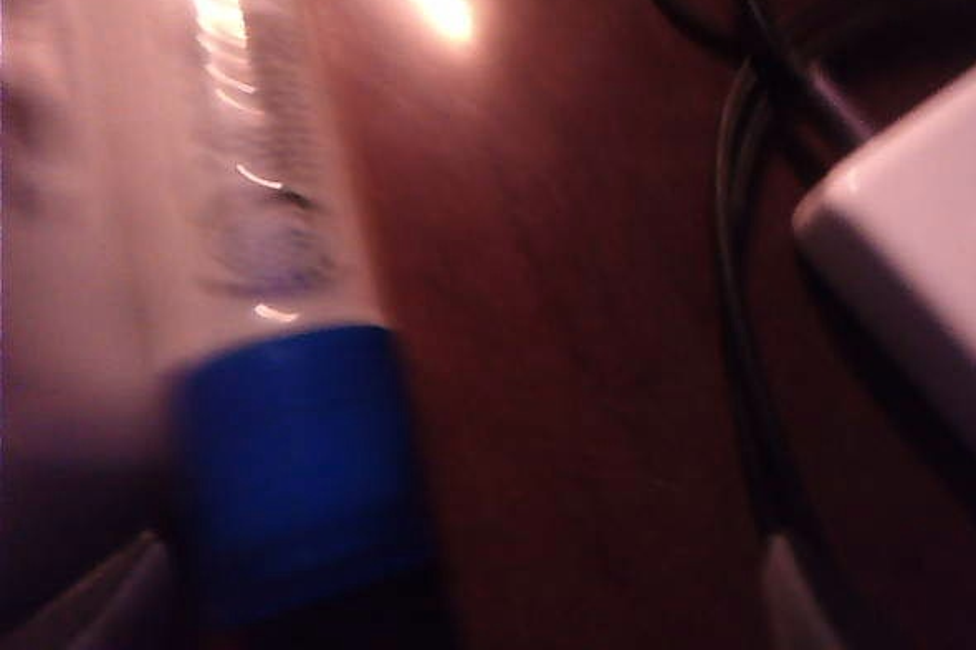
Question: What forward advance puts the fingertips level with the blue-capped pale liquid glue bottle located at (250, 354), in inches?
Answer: ~1.3 in

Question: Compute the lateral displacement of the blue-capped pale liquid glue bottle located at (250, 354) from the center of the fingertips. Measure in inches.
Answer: 1.5 in left

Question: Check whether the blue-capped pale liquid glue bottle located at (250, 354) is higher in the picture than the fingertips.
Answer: yes

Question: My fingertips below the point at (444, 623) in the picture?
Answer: no

